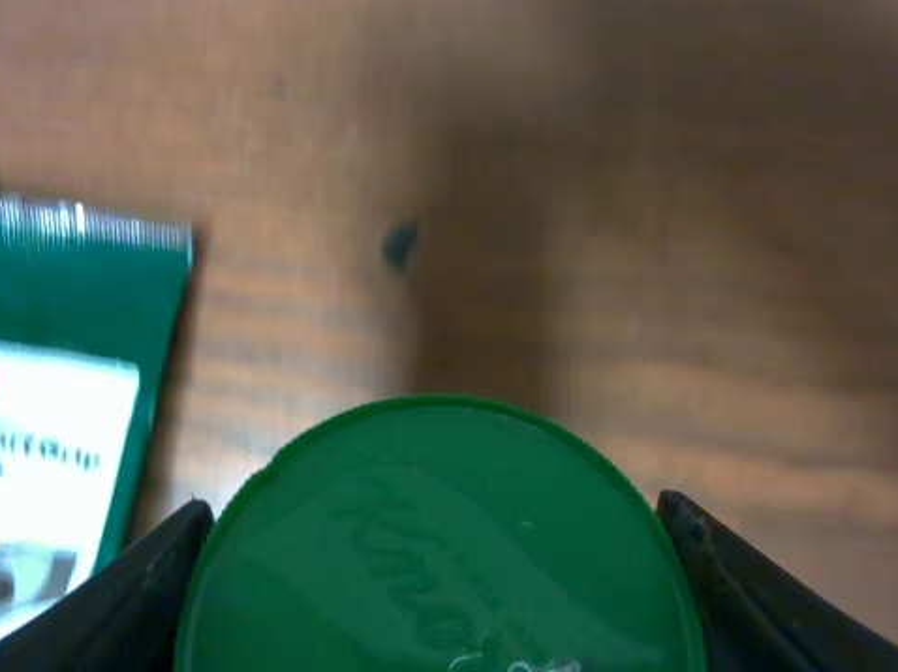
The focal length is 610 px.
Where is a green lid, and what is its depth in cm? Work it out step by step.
Pixel: (438, 541)
Opposite edges: (213, 534), (664, 534)
Size in pixels = 664 - 213 = 451 px
True size: about 5.8 cm
Distance from the camera = focal length * true size / size in pixels = 610 * 5.8 / 451 = 7.8 cm
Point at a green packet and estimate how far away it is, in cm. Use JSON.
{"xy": [8, 293], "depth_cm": 17.7}
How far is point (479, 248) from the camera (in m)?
0.194
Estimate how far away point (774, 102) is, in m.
0.193
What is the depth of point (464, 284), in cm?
19.4
